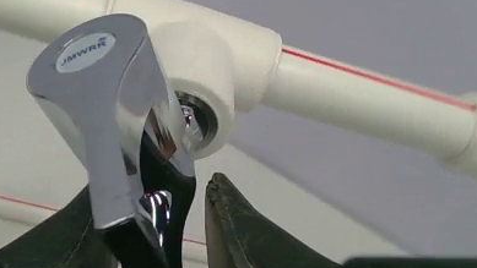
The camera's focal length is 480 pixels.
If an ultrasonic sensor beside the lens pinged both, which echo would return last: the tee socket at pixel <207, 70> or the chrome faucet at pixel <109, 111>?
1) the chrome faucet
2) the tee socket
2) the tee socket
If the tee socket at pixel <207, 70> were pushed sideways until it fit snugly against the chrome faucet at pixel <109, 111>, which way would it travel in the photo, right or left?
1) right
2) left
2) left
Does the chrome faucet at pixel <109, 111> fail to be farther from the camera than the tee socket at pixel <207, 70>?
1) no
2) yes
2) yes
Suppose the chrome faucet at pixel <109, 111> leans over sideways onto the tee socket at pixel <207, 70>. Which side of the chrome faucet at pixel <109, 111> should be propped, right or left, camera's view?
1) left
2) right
2) right
